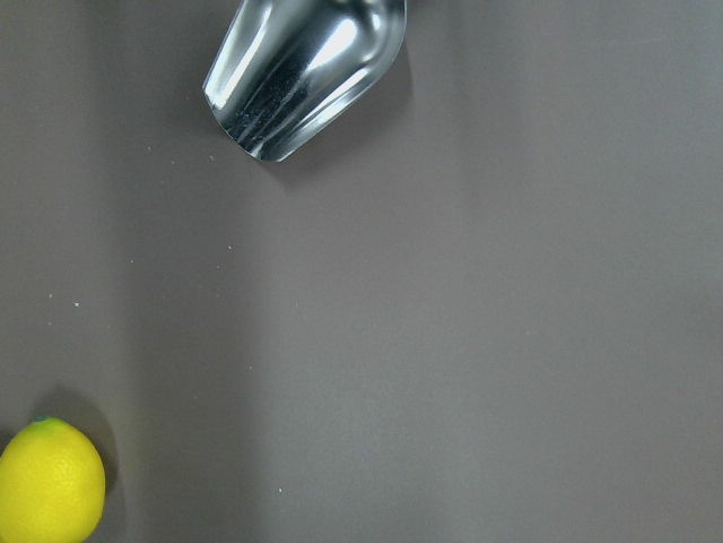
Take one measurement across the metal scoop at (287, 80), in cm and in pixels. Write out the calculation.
True size ≈ 11.1 cm
Opposite edges: (206, 80), (377, 80)
Size in pixels = 377 - 206 = 171 px
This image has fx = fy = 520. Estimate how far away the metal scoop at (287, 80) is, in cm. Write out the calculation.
Depth = focal length · true size / size in pixels = 520 · 11.1 / 171 = 33.8 cm
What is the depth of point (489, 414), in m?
0.372
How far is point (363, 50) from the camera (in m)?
0.327
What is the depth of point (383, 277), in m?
0.365
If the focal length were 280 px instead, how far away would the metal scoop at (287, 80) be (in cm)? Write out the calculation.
Depth = focal length · true size / size in pixels = 280 · 11.1 / 171 = 18.2 cm
